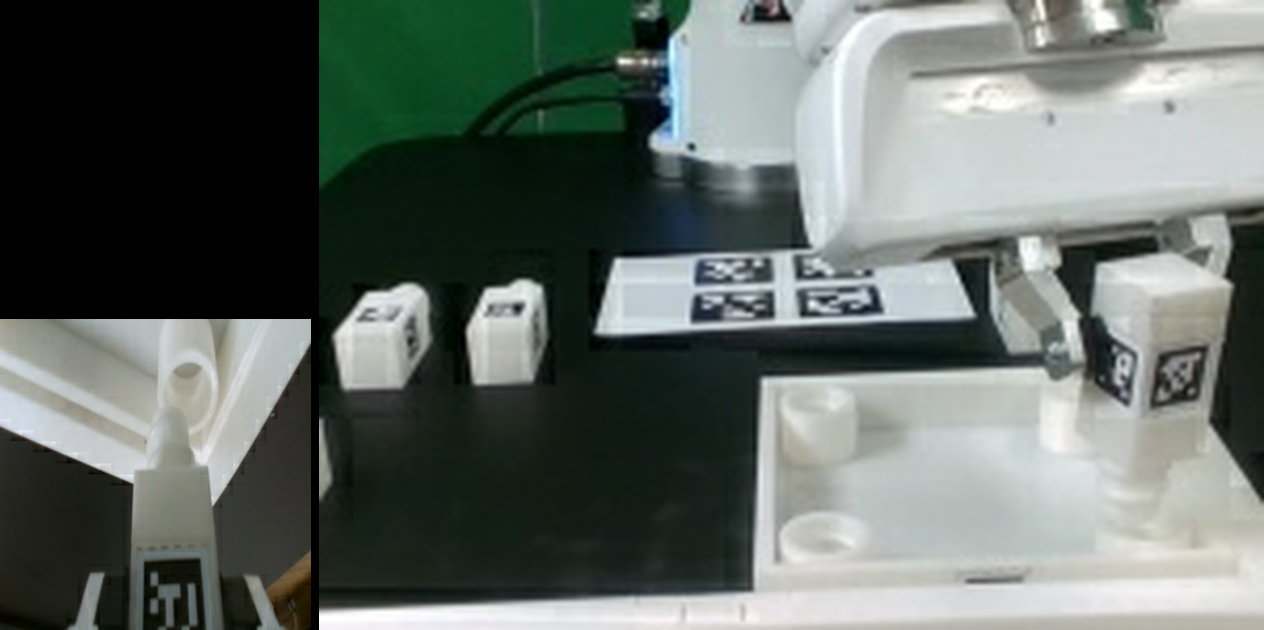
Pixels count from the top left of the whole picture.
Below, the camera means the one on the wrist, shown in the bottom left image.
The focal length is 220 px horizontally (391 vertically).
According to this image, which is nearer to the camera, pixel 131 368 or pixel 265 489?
pixel 131 368

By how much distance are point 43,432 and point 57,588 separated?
189 millimetres

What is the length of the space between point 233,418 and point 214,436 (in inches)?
0.51

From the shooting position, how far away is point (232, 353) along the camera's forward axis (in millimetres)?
118

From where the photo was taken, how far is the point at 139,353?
135mm

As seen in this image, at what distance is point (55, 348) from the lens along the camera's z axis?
12.1 cm

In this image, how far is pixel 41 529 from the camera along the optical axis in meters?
0.226

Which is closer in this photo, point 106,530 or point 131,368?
point 131,368

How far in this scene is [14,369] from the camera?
114mm

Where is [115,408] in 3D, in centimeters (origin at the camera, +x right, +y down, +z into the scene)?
(-2.3, -2.0, 12.2)

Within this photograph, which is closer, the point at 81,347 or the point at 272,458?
the point at 81,347

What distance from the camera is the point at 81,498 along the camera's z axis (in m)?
0.203

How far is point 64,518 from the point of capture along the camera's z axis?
21.7 centimetres

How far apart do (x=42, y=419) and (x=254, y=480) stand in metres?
0.165

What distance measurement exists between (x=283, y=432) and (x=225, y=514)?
69 mm

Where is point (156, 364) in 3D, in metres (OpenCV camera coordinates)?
(-0.001, -0.038, 0.137)

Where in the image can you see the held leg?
[172, 528]

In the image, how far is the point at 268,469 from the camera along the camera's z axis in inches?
7.23
